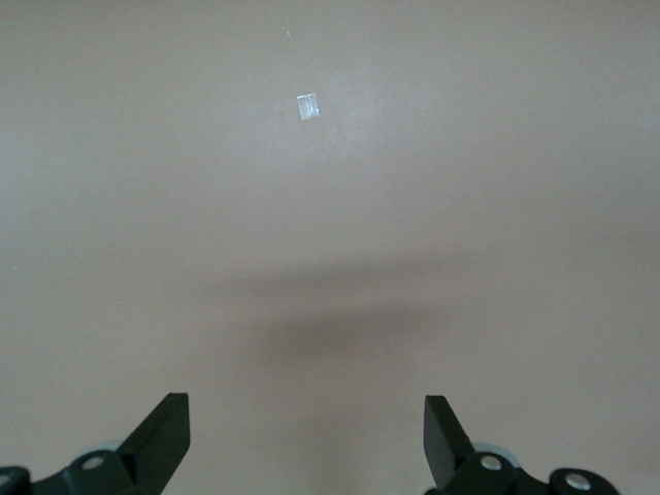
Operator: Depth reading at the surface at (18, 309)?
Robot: About 58.3 centimeters.
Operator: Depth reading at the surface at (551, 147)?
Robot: About 52.5 centimeters.
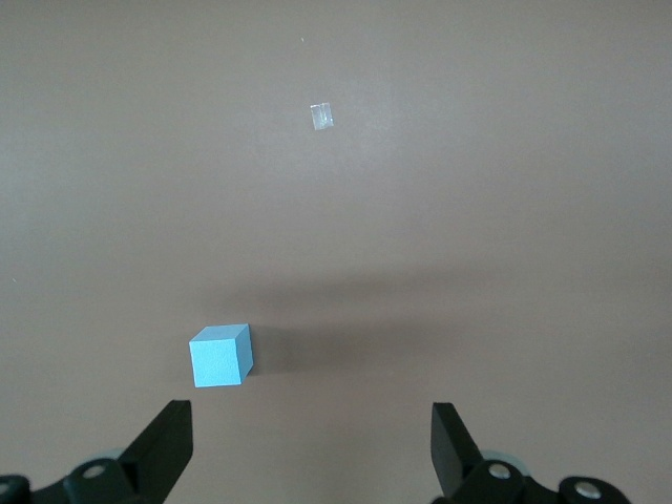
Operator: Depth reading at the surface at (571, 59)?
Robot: About 48.2 centimeters.
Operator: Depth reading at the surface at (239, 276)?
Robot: About 54.5 centimeters.
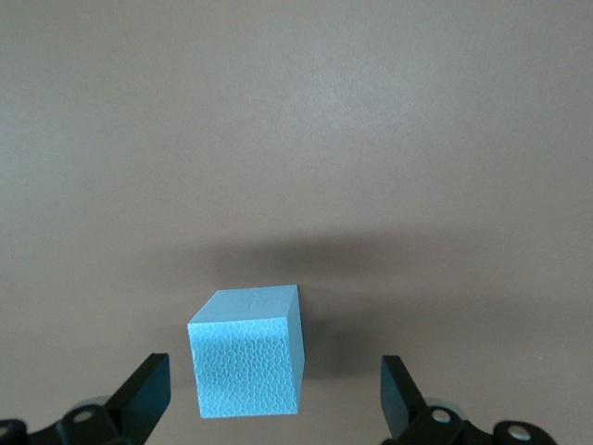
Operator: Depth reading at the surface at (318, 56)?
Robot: About 22.1 centimeters.
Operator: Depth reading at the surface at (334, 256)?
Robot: About 24.2 centimeters.
